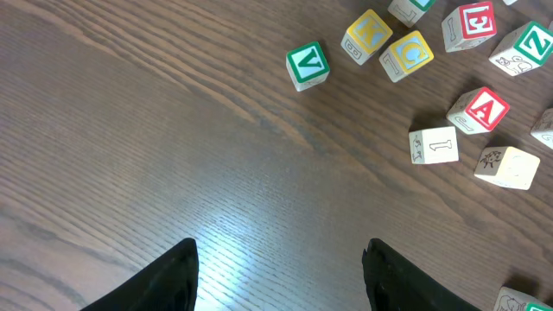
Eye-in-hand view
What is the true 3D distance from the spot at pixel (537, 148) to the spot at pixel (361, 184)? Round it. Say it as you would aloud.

seventeen centimetres

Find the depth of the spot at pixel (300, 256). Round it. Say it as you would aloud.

twenty-seven centimetres

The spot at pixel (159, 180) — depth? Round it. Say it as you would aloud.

twenty-eight centimetres

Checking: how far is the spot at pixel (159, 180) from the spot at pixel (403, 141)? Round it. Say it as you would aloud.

twenty-four centimetres

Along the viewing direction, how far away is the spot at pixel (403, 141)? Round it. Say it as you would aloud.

twenty-seven centimetres

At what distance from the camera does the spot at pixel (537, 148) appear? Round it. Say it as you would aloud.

twenty-seven centimetres

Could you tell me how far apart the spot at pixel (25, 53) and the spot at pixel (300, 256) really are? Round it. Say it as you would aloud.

thirty-five centimetres

